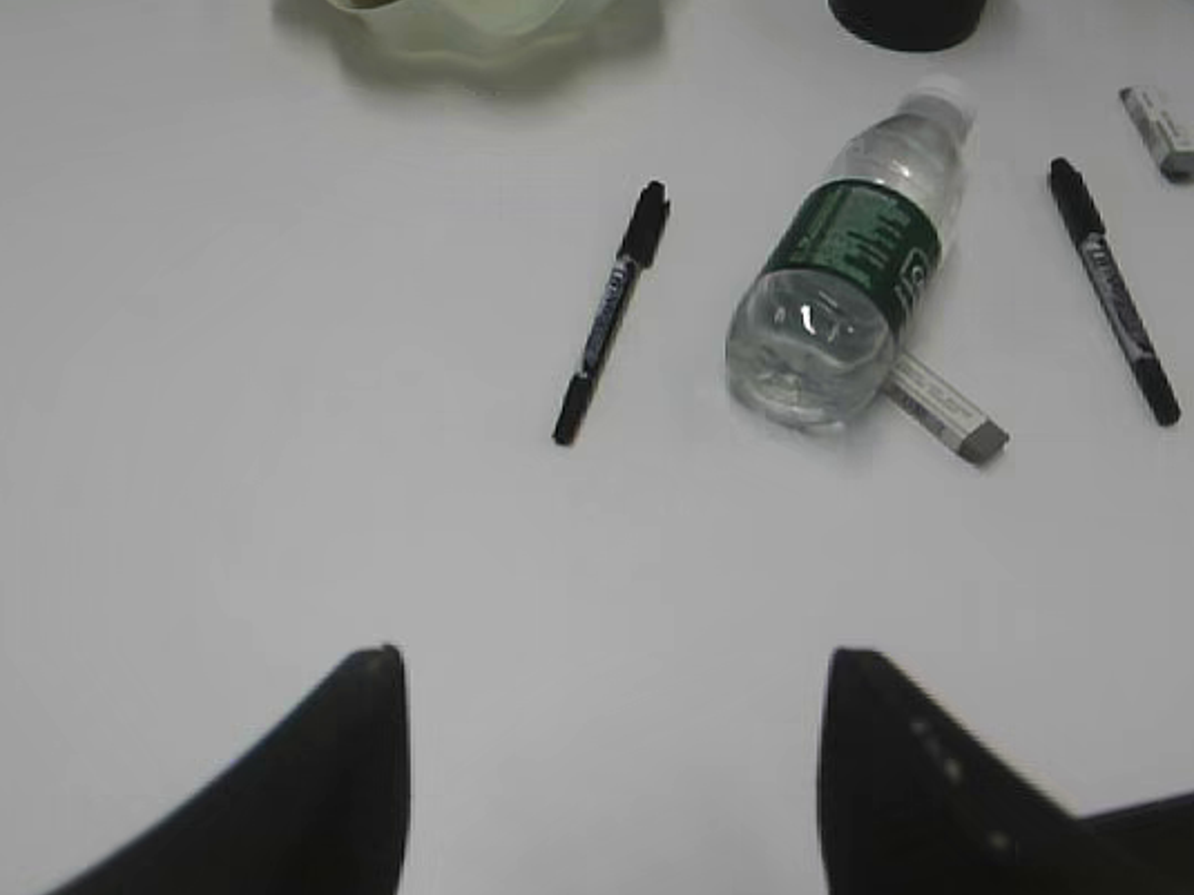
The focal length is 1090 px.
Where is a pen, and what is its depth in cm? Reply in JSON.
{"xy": [1070, 193], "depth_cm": 48.8}
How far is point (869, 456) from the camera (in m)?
0.417
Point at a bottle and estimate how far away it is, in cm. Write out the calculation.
Location: (813, 344)
Opposite edges: (798, 217), (928, 282)
Size in pixels = √((928 - 798)² + (282 - 217)²) = 145 px
True size ≈ 5.4 cm
Distance = focal length · true size / size in pixels = 1090 · 5.4 / 145 = 40.6 cm
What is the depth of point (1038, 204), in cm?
49.5
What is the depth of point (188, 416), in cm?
42.1
